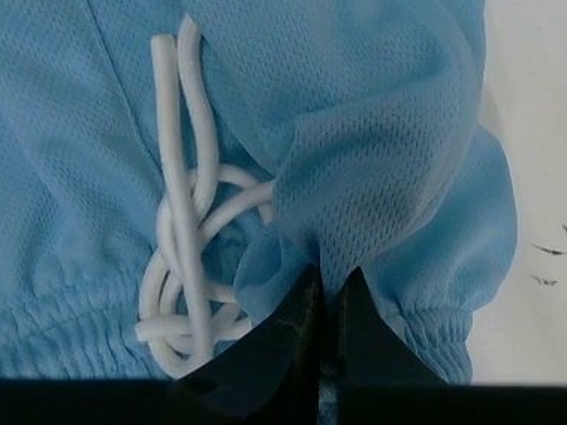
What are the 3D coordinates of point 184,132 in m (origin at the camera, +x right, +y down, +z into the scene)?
(-0.028, -0.024, 0.177)

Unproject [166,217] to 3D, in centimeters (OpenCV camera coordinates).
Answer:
(-3.4, 0.1, 18.0)

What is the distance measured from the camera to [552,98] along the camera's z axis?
20.4 centimetres

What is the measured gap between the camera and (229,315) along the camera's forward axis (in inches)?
7.61

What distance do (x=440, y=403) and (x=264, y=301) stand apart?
0.468 feet

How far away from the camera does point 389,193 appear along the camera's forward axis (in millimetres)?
144

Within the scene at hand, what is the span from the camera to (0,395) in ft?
0.119

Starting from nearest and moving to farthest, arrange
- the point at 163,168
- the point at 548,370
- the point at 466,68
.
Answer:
the point at 466,68, the point at 163,168, the point at 548,370

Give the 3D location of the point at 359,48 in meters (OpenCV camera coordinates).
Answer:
(0.021, -0.044, 0.156)

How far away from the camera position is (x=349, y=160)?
14.6 cm

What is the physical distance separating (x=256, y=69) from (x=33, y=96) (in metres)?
0.063

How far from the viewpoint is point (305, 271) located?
5.52 inches

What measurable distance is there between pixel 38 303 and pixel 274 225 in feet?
0.285

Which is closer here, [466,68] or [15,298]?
[466,68]

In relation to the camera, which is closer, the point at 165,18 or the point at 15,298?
the point at 165,18

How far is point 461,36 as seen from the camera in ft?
0.515

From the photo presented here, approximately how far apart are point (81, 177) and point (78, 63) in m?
0.033

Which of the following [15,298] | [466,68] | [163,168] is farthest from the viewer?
[15,298]

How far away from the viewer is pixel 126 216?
0.622ft

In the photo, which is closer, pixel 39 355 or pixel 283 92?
pixel 283 92

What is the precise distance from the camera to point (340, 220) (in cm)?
14.2

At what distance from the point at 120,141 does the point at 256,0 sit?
58 mm
